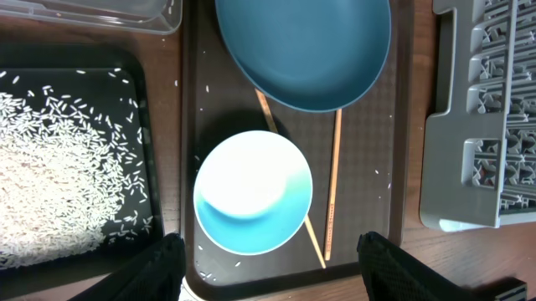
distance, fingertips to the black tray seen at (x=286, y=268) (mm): 257
